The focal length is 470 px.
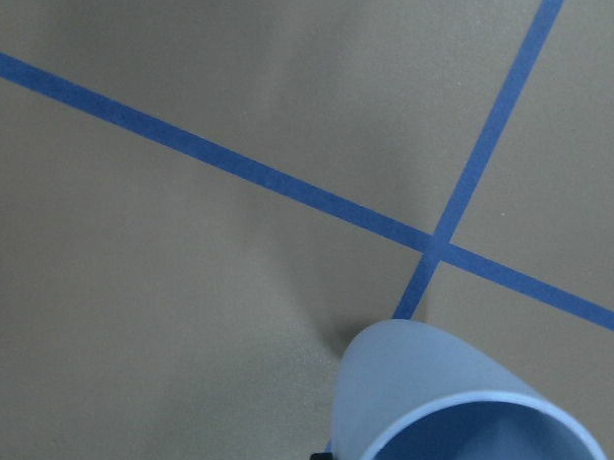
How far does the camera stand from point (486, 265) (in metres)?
0.243

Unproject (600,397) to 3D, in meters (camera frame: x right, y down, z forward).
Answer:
(0.167, 0.096, 0.269)

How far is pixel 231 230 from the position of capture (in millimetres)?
226

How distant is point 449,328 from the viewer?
24.9 centimetres

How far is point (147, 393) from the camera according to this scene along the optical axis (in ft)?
0.788

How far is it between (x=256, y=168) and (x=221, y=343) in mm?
90

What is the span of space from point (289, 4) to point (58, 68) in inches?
4.07

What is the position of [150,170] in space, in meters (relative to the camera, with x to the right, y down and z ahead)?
(-0.071, -0.027, 0.216)

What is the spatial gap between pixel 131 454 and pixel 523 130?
0.258m

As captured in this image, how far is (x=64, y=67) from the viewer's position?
0.203 metres

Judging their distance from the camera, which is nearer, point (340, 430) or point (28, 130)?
point (340, 430)

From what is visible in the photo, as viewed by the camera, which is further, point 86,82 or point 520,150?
point 520,150

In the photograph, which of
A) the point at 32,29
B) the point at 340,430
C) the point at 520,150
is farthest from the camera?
the point at 520,150

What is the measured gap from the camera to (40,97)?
0.670 feet

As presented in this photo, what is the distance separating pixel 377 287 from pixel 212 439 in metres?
0.118

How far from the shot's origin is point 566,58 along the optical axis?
224mm

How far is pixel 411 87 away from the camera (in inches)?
8.64

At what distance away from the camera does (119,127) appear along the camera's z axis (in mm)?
210

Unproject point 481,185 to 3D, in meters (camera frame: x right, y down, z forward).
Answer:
(0.086, -0.022, 0.234)

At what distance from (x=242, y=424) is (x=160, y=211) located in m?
0.120

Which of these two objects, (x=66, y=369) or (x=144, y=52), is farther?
(x=66, y=369)

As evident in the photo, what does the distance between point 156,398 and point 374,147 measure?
0.167 metres

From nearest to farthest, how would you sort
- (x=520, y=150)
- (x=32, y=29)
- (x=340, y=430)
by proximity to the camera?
(x=340, y=430)
(x=32, y=29)
(x=520, y=150)
